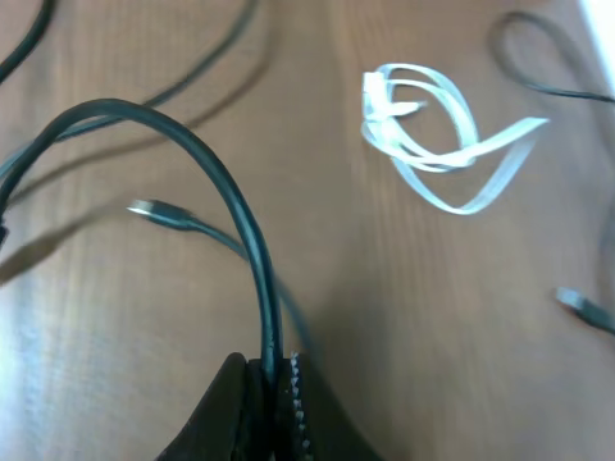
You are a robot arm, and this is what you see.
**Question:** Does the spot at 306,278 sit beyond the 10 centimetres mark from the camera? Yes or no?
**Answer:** Yes

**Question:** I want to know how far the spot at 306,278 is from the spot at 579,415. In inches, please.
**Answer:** 9.0

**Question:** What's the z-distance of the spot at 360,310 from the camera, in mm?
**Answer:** 254

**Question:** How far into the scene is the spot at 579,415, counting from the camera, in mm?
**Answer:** 311

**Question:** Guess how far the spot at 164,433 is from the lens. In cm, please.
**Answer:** 18.8

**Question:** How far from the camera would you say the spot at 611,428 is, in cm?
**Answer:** 32.0

